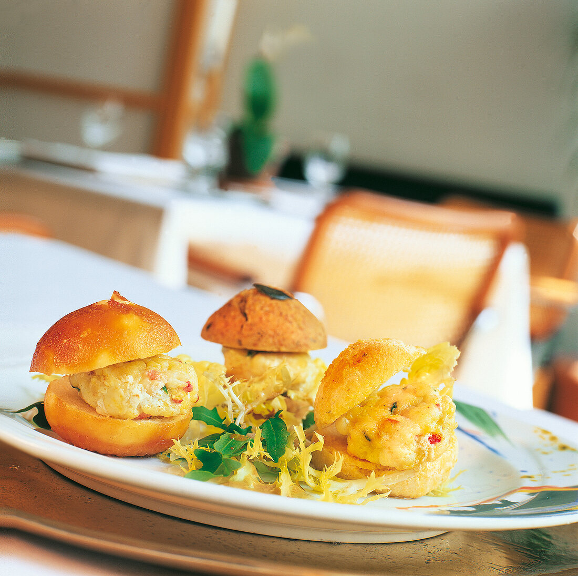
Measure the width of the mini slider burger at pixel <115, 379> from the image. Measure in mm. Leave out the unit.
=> 62
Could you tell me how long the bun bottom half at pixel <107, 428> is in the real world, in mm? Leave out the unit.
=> 56
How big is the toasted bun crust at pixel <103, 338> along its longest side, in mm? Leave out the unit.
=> 55
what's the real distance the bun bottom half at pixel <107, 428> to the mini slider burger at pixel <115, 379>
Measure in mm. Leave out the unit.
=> 20
